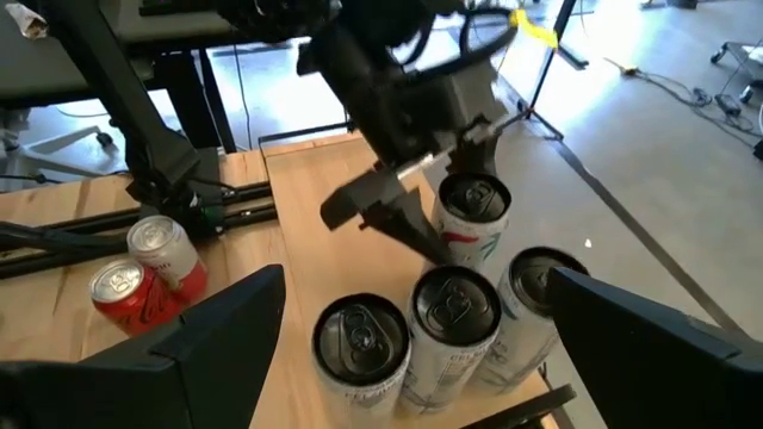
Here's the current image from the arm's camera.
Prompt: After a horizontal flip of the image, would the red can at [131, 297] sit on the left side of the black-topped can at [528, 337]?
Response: No.

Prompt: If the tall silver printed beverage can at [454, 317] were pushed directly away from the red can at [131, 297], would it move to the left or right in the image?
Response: Right.

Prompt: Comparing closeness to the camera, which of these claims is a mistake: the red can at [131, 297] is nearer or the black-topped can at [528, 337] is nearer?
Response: The red can is nearer.

